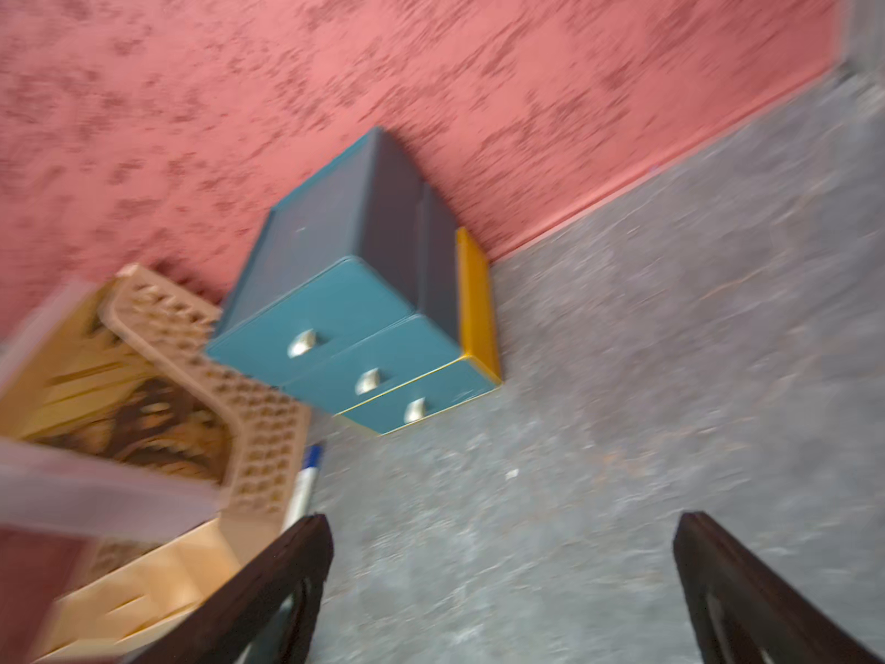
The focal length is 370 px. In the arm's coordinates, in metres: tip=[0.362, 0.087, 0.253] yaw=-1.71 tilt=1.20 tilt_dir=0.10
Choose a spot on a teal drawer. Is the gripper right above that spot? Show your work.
Teal drawer: at (457, 381)
Going straight down, the gripper lands at: (682, 604)
Gap right in the image ≈ -0.169 m
Gap up in the image ≈ 0.188 m
Image right, in the arm's axes = (cos(yaw), sin(yaw)) = (cos(-1.71), sin(-1.71)) = (-0.139, -0.990)
Image up, in the arm's axes = (-sin(yaw), cos(yaw)) = (0.990, -0.139)
Move = gap right * image right + gap up * image up = -0.169 * (-0.139, -0.990) + 0.188 * (0.990, -0.139) = (0.210, 0.141) m
Target = tip + move = (0.362, 0.087) + (0.210, 0.141) = (0.572, 0.228) m
Distance to move = sqrt(0.210^2 + 0.141^2) = 0.253 m
Lined up (within 0.02 m)? 0.253 >= 0.02, so no
